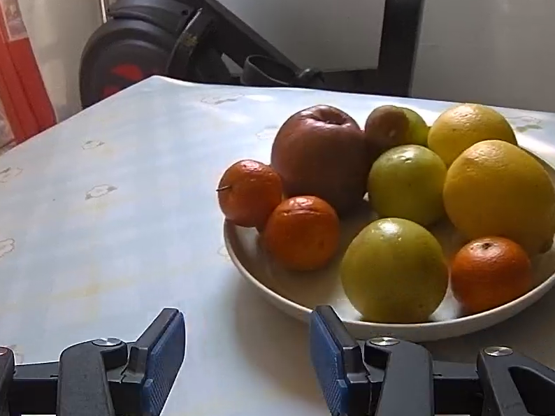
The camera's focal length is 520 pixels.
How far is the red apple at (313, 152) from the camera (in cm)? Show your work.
Real span ≈ 5.7 cm
Edge pixels: (273, 140), (368, 168)
Span in pixels = √((368 - 273)² + (168 - 140)²) = 99 px
Distance from the camera = focal length × real span / span in pixels = 520 × 5.7 / 99 = 29.9 cm
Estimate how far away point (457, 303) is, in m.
0.225
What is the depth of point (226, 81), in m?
1.048
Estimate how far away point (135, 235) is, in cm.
34.2
